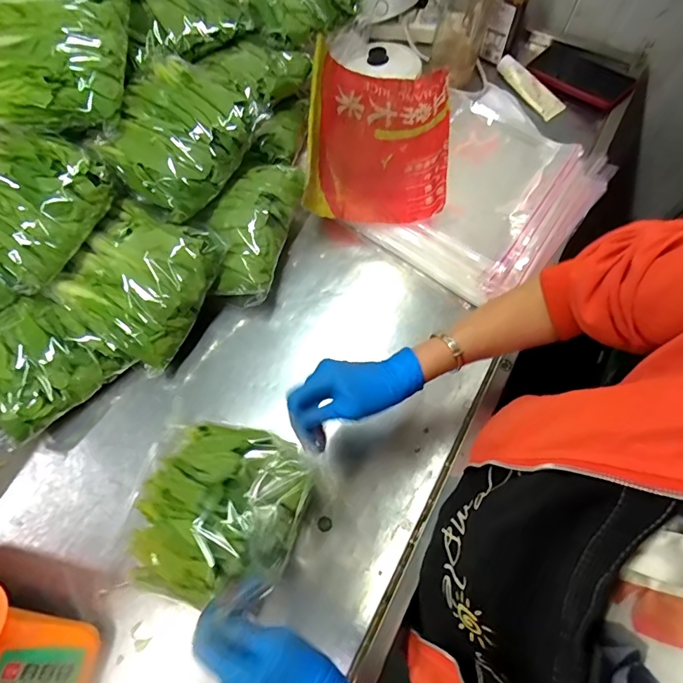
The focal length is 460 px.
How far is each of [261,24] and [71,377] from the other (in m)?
0.587

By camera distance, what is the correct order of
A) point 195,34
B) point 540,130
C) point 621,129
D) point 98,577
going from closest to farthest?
1. point 98,577
2. point 195,34
3. point 540,130
4. point 621,129

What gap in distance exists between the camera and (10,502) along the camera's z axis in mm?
568

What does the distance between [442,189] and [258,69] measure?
319 millimetres

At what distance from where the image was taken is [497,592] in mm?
322

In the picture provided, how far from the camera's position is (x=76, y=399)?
0.577 m

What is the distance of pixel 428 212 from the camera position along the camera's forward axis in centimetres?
66.1

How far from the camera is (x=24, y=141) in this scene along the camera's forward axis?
56.4 centimetres

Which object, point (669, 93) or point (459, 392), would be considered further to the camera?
point (669, 93)

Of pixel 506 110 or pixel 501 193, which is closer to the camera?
pixel 501 193

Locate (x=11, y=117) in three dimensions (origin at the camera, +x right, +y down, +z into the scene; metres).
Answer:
(-0.399, -0.271, 0.563)

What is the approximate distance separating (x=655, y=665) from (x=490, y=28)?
93.3cm

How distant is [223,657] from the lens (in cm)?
35.0

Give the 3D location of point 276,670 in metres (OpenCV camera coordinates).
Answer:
(-0.051, 0.256, 0.362)

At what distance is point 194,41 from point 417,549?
745 millimetres

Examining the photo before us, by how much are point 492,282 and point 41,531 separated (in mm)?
646

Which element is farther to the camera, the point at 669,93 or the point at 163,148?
the point at 669,93

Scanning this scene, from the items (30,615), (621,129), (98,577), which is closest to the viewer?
(30,615)

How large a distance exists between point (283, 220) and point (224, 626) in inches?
19.03

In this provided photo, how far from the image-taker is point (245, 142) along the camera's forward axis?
1.999ft

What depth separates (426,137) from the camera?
0.716m

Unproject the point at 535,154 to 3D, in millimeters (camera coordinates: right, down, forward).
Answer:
(304, -292, 727)

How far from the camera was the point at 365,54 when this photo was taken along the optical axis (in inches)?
32.69
